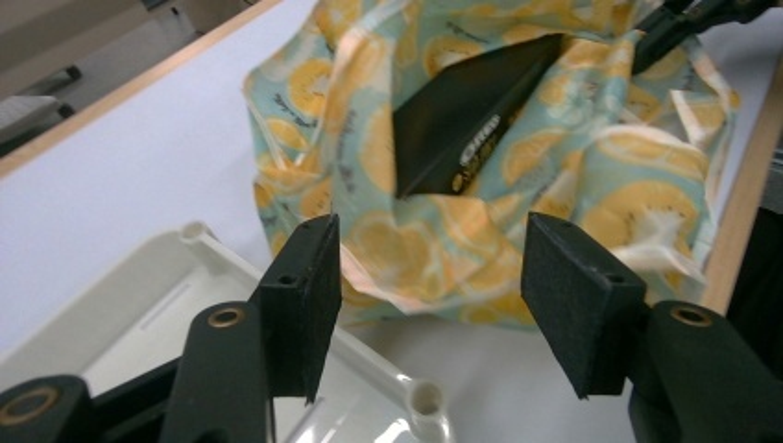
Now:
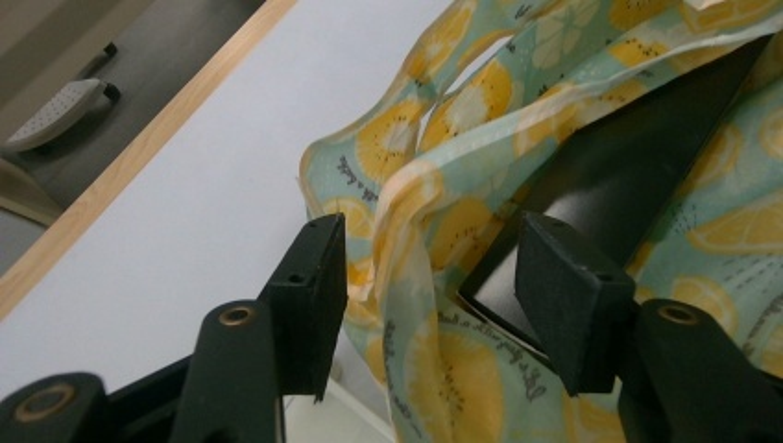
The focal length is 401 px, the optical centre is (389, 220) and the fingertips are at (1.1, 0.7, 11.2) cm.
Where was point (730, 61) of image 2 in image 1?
[534, 45]
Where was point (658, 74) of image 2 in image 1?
[490, 41]
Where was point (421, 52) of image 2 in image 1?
[326, 12]
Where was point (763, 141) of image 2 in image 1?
[537, 96]
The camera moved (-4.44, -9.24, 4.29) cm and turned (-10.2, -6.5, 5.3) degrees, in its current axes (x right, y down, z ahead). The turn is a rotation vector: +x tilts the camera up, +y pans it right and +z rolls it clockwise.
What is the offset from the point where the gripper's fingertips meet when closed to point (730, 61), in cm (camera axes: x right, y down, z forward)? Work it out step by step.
Match in image 1: (534, 45)
Lens distortion: small
With the camera's turn undone = (534, 45) rotated by (10.2, 6.5, -5.3) degrees = (584, -78)
Parallax in x = 584 - 730 = -146 px
Pixels from centre = 584 - 389 = 195 px
Depth = (focal length * move right - pixels from centre * move ahead) / parallax = (401 * (-4.44) - 195 * 4.29) / (-146) = (-1780.44 - 836.55) / (-146) = -2616.99 / (-146) = 17.9 cm
Right of the camera: about 15.4 cm
Down from the camera: about -7.2 cm
Offset = (right, down, depth) - fingertips = (15.4, -7.2, 17.9) - (1.1, 0.7, 11.2) = (14.3, -7.9, 6.7) cm
Would closing now pinch that exact spot? no
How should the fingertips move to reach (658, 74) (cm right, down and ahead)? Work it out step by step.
Match in image 1: (490, 41)
Lens distortion: small
With the camera's turn undone = (490, 41) rotated by (10.2, 6.5, -5.3) degrees = (531, -75)
Parallax in y = -75 - 74 = -149 px
Pixels from centre = -75 - 220 = -295 px
Depth = (focal length * move down - pixels from centre * move ahead) / parallax = (401 * (-9.24) - (-295) * 4.29) / (-149) = (-3705.24 - (-1265.55)) / (-149) = -2439.69 / (-149) = 16.4 cm
Right of the camera = (x - centre x) * depth / focal length = (658 - 389) * 16.4 / 401 = 11.0 cm
Down from the camera = (y - centre y) * depth / focal length = (74 - 220) * 16.4 / 401 = -6.0 cm
Offset = (right, down, depth) - fingertips = (11.0, -6.0, 16.4) - (1.1, 0.7, 11.2) = (9.9, -6.7, 5.2) cm
Would closing now pinch that exact spot? no
